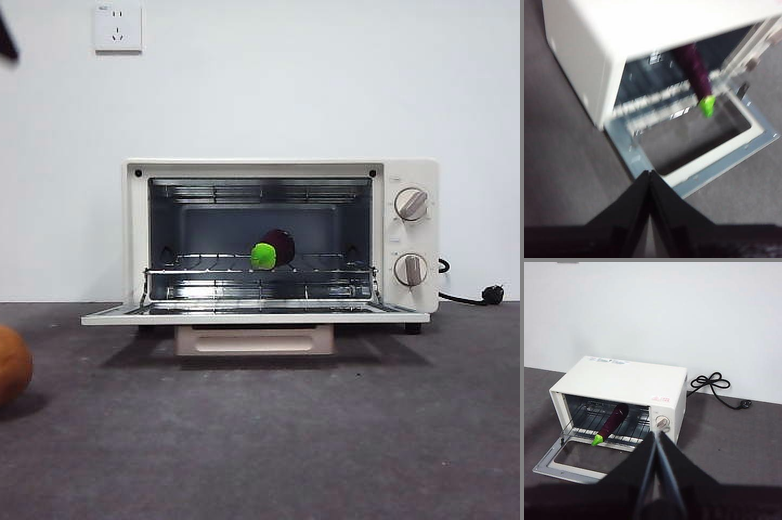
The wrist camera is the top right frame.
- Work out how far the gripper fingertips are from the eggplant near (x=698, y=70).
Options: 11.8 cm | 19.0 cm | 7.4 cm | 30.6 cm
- 30.6 cm
